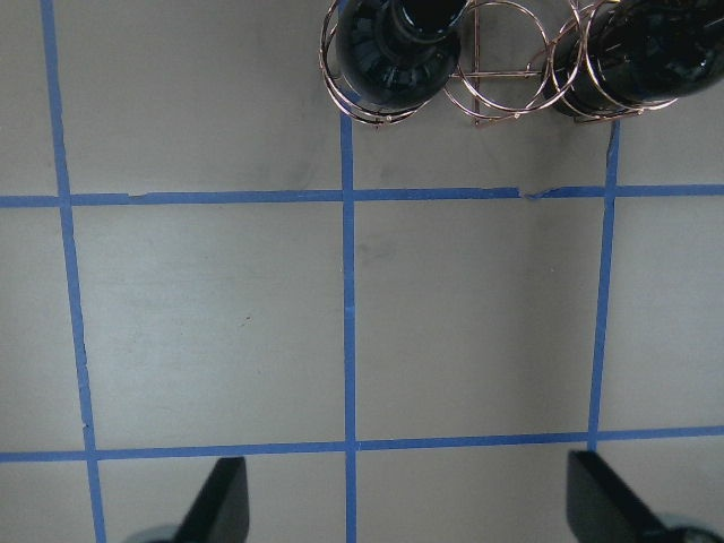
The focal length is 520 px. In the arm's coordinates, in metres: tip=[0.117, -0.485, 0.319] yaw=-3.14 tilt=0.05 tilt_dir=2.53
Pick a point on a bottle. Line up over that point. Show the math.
Bottle: pixel (411, 62)
Where the gripper would land: (364, 293)
Gap right in the picture: about 0.019 m
Gap up in the picture: about 0.152 m
Picture right, in the arm's axes = (cos(yaw), sin(yaw)) = (cos(-3.14), sin(-3.14)) = (-1.000, -0.002)
Picture up, in the arm's axes = (-sin(yaw), cos(yaw)) = (0.002, -1.000)
Move = gap right * picture right + gap up * picture up = 0.019 * (-1.000, -0.002) + 0.152 * (0.002, -1.000) = (-0.019, -0.152) m
Target = tip + move = (0.117, -0.485) + (-0.019, -0.152) = (0.098, -0.637) m
Length of the move = sqrt((-0.019)^2 + (-0.152)^2) = 0.153 m
Lined up before moving (within 0.02 m)? 0.153 >= 0.02, so no
